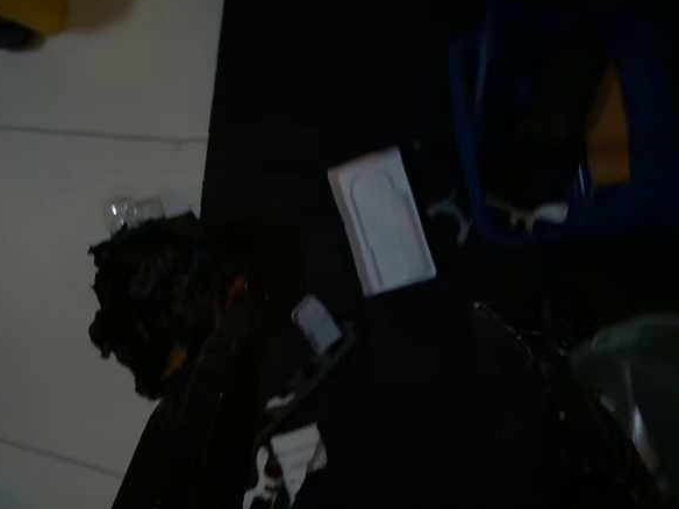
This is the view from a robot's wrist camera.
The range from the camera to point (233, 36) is 654 millimeters.
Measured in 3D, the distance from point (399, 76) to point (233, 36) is 243 millimeters.
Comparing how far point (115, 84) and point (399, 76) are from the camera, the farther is point (115, 84).
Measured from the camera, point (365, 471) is 624 millimeters away.
